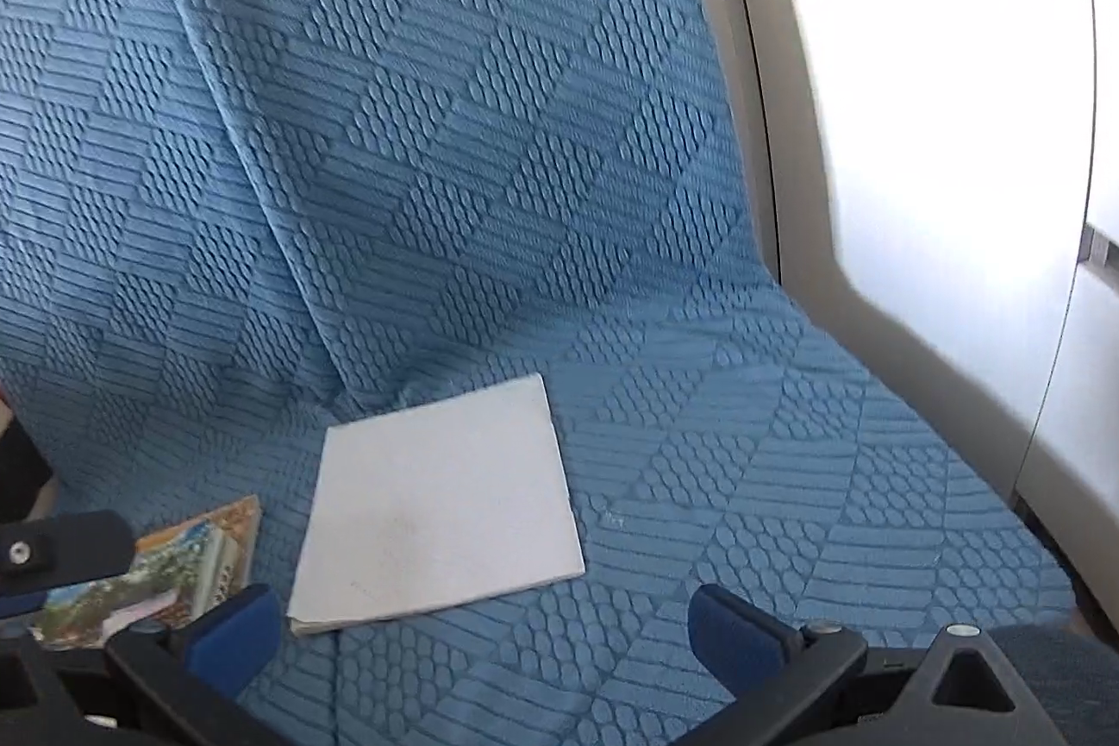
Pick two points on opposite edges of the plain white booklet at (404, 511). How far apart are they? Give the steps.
Physical size ≈ 16.9 cm
Edge pixels: (305, 535), (565, 474)
Apparent size = sqrt((565 - 305)^2 + (535 - 474)^2) = 267 px
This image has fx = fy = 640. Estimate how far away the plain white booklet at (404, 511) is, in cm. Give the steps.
Distance = focal length * physical size / apparent size = 640 * 16.9 / 267 = 40.5 cm
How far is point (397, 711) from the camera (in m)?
0.288
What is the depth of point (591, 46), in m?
0.368
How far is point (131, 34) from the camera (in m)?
0.338
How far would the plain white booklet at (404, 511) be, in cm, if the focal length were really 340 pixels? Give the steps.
Distance = focal length * physical size / apparent size = 340 * 16.9 / 267 = 21.5 cm
